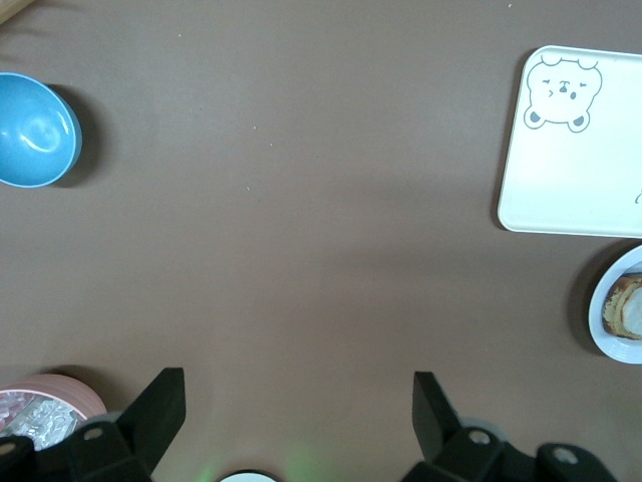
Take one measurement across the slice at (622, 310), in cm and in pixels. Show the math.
Actual size ≈ 9.7 cm
Edge pixels: (622, 277), (622, 336)
Size in the image = 336 − 277 = 59 px
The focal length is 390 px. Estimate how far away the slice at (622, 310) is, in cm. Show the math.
Distance from the camera = focal length × actual size / size in the image = 390 × 9.7 / 59 = 64.1 cm
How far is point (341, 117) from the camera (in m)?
0.552
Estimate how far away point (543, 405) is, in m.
0.705
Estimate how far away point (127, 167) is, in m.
0.545
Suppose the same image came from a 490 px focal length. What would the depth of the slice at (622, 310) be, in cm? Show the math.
Distance from the camera = focal length × actual size / size in the image = 490 × 9.7 / 59 = 80.6 cm
